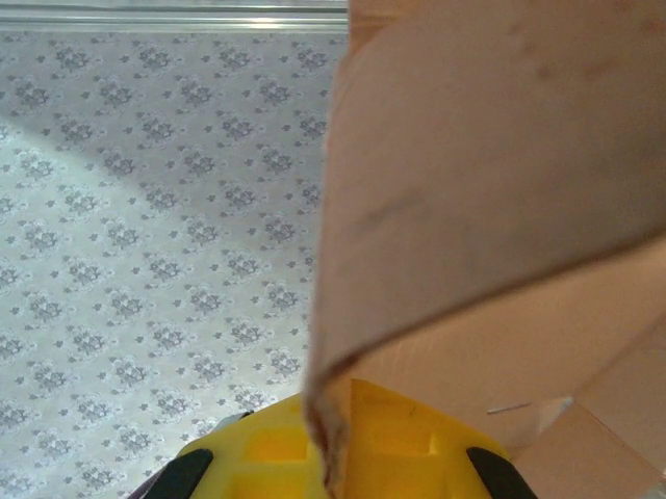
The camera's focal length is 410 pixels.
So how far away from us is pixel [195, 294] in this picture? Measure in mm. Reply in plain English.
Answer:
Looking through the camera, pixel [195, 294] is about 682 mm away.
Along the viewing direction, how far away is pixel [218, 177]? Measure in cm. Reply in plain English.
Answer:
From the viewpoint of this photo, pixel [218, 177] is 68.2 cm away.
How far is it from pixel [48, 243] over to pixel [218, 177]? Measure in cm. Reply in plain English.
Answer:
Measured point to point, pixel [48, 243] and pixel [218, 177] are 29.6 cm apart.
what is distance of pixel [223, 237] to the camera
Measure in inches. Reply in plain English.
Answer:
The estimated depth of pixel [223, 237] from the camera is 26.9 in.
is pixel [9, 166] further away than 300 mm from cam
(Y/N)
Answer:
Y
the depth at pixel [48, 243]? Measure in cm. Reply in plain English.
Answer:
From the viewpoint of this photo, pixel [48, 243] is 65.9 cm away.
